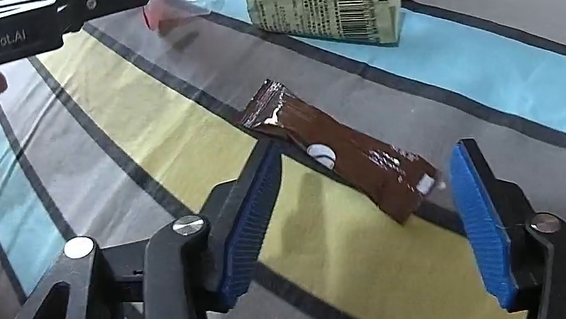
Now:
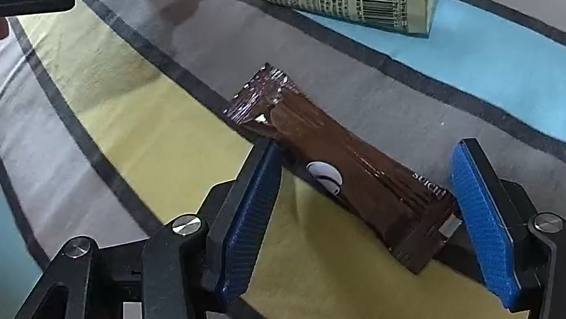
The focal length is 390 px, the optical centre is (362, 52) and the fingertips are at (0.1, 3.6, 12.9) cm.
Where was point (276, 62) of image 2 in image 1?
[276, 77]
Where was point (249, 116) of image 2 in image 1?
[259, 120]
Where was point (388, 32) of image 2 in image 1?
[365, 45]
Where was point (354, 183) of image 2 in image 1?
[345, 158]
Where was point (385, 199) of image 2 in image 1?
[372, 168]
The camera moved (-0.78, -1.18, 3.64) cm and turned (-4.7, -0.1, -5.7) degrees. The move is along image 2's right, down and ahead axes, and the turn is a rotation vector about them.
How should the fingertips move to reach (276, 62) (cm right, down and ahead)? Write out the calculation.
Same point in image 1: (276, 77)
Lens distortion: small
With the camera's turn undone = (276, 77) rotated by (4.7, 0.1, 5.7) degrees = (276, 36)
Parallax in y = 36 - 62 = -26 px
Pixels from centre = 36 - 52 = -16 px
Depth = (focal length · move down - pixels from centre · move ahead) / parallax = (390 · (-1.18) - (-16) · 3.64) / (-26) = (-460.2 - (-58.24)) / (-26) = -401.96 / (-26) = 15.5 cm
Right of the camera = (x - centre x) · depth / focal length = (276 - 362) · 15.5 / 390 = -3.4 cm
Down from the camera = (y - centre y) · depth / focal length = (62 - 52) · 15.5 / 390 = 0.4 cm
Offset = (right, down, depth) - fingertips = (-3.4, 0.4, 15.5) - (0.1, 3.6, 12.9) = (-3.5, -3.2, 2.6) cm
Between the fingers? no
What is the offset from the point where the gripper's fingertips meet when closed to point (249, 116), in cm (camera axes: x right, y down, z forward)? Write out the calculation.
Same point in image 1: (259, 120)
Lens distortion: small
With the camera's turn undone = (259, 120) rotated by (4.7, 0.1, 5.7) degrees = (256, 77)
Parallax in y = 77 - 116 = -39 px
Pixels from centre = 77 - 52 = 25 px
Depth = (focal length · move down - pixels from centre · move ahead) / parallax = (390 · (-1.18) - 25 · 3.64) / (-39) = (-460.2 - 91) / (-39) = -551.2 / (-39) = 14.1 cm
Right of the camera = (x - centre x) · depth / focal length = (249 - 362) · 14.1 / 390 = -4.1 cm
Down from the camera = (y - centre y) · depth / focal length = (116 - 52) · 14.1 / 390 = 2.3 cm
Offset = (right, down, depth) - fingertips = (-4.1, 2.3, 14.1) - (0.1, 3.6, 12.9) = (-4.2, -1.3, 1.2) cm
Between the fingers? maybe
